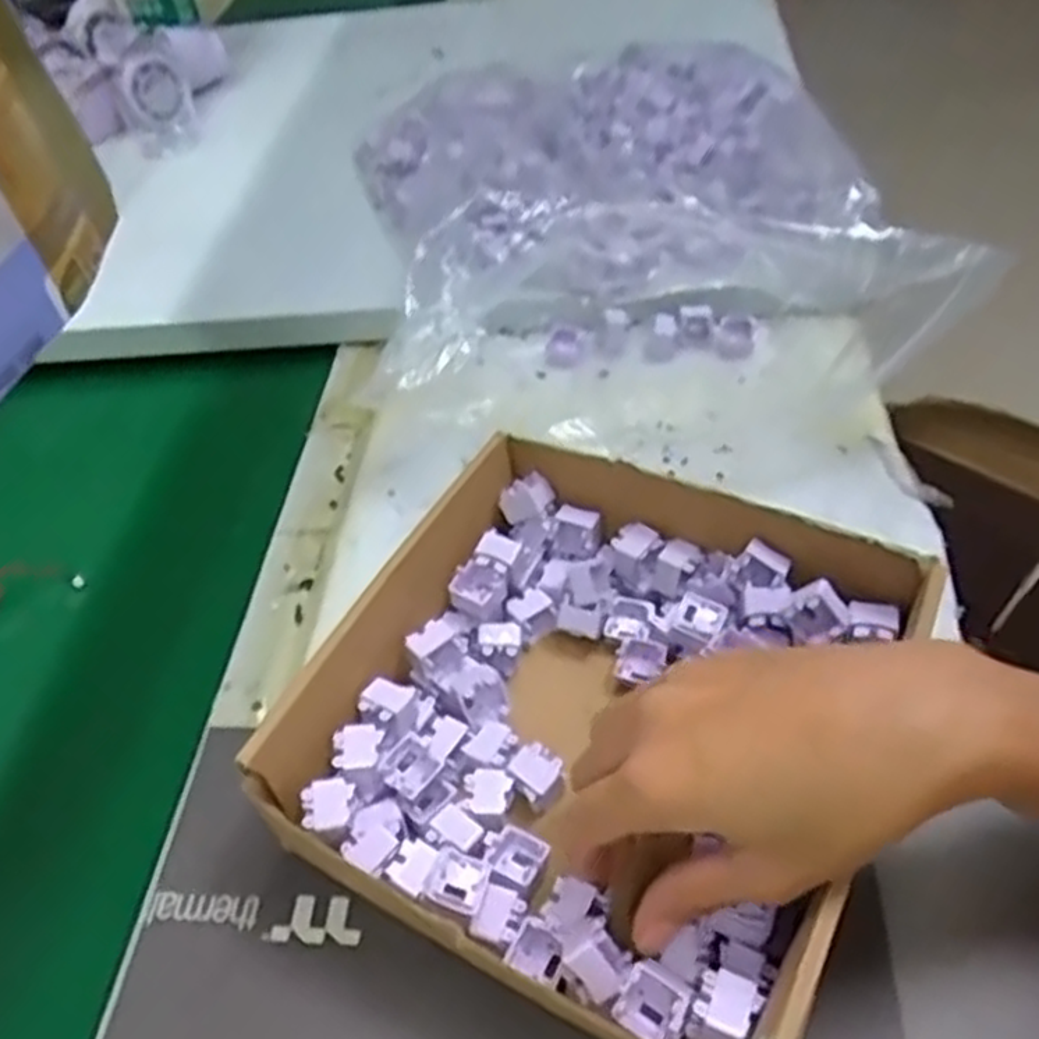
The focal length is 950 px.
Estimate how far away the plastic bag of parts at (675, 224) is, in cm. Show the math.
Edges: (410, 269), (1010, 261)
Physical size: about 39.7 cm
Size in pixels = sqrt((1010 - 410)^2 + (269 - 261)^2) = 600 px
Distance = focal length * physical size / size in pixels = 950 * 39.7 / 600 = 62.9 cm
